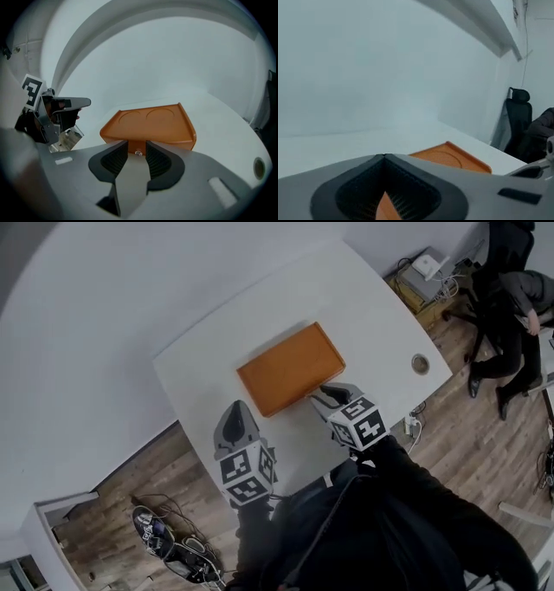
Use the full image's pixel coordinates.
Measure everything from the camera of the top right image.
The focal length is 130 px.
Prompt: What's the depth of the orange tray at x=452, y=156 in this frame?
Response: approx. 31.6cm

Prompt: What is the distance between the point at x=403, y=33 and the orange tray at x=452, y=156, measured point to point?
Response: approx. 45.2cm

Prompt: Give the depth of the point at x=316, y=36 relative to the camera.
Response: approx. 26.0cm

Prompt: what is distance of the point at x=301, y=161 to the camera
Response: approx. 23.3cm

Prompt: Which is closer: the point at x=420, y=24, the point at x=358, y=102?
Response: the point at x=358, y=102

